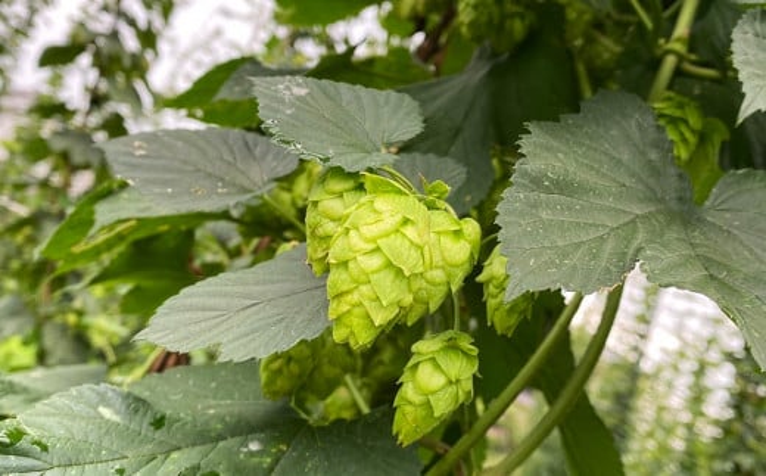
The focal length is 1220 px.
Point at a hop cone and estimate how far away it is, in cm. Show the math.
Pixel: (395, 261)
Opposite edges: (333, 335), (445, 204)
Apparent size = √((445 − 333)² + (335 − 204)²) = 172 px
Real size ≈ 4.1 cm
Depth = focal length × real size / apparent size = 1220 × 4.1 / 172 = 29.1 cm
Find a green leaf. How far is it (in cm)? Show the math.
Pixel: (198, 167)
Opposite edges: (109, 164), (293, 168)
Apparent size = √((293 − 109)² + (168 − 164)²) = 184 px
Real size ≈ 6.2 cm
Depth = focal length × real size / apparent size = 1220 × 6.2 / 184 = 41.1 cm
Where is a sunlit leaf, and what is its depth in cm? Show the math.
Pixel: (245, 311)
Opposite edges: (137, 336), (326, 292)
Apparent size = √((326 − 137)² + (336 − 292)²) = 194 px
Real size ≈ 5.0 cm
Depth = focal length × real size / apparent size = 1220 × 5.0 / 194 = 31.4 cm
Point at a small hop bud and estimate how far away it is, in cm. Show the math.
Pixel: (433, 383)
Opposite edges: (399, 442), (464, 333)
Apparent size = √((464 − 399)² + (442 − 333)²) = 127 px
Real size ≈ 3.2 cm
Depth = focal length × real size / apparent size = 1220 × 3.2 / 127 = 30.7 cm
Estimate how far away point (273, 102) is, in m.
0.32
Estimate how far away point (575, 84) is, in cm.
45.3
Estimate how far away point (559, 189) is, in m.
0.32
